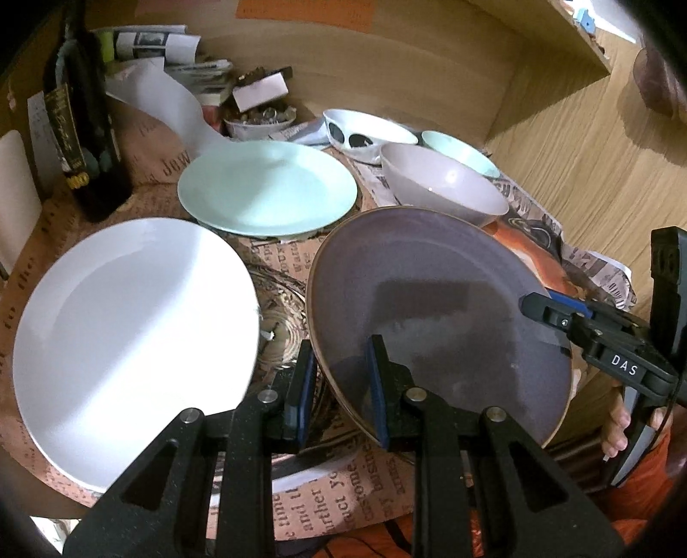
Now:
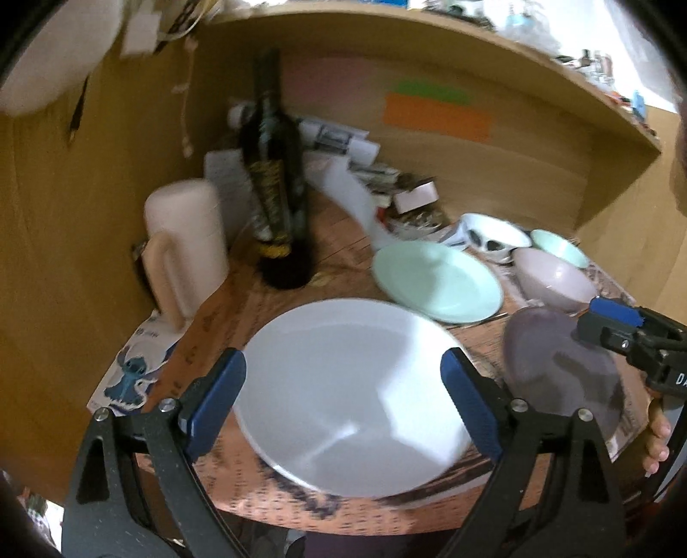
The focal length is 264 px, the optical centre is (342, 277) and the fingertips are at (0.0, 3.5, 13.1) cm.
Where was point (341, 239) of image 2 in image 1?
[151, 151]
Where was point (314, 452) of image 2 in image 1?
[69, 416]
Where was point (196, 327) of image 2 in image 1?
[12, 286]
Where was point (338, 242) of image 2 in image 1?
[148, 155]
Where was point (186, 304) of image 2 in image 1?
[6, 261]
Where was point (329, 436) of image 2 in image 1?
[85, 397]
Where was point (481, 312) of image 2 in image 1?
[318, 221]
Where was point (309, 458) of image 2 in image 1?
[62, 425]
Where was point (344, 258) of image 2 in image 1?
[154, 172]
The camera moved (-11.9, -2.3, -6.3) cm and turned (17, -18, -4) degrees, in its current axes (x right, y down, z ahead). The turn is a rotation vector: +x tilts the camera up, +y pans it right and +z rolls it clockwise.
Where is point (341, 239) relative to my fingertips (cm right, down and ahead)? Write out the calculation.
Same point in image 1: (151, 151)
Lens distortion: too large to triangulate
Depth ≈ 35.2 cm
Right of the camera = (x - centre x) × depth / focal length = (341 - 342) × 35.2 / 264 = -0.1 cm
Down from the camera = (y - centre y) × depth / focal length = (239 - 277) × 35.2 / 264 = -5.1 cm
From the fingertips = (right, down, depth) - fingertips = (-0.1, -5.1, 35.2) - (0.0, 3.5, 13.1) = (-0.1, -8.6, 22.1) cm
Between the fingers? no
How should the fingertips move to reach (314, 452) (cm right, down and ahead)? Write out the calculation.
Same point in image 1: (69, 416)
Lens distortion: too large to triangulate
Depth ≈ 15.0 cm
Right of the camera ≈ -1.9 cm
Down from the camera ≈ 12.0 cm
From the fingertips = (right, down, depth) - fingertips = (-1.9, 12.0, 15.0) - (0.0, 3.5, 13.1) = (-1.9, 8.5, 1.9) cm
Between the fingers? no
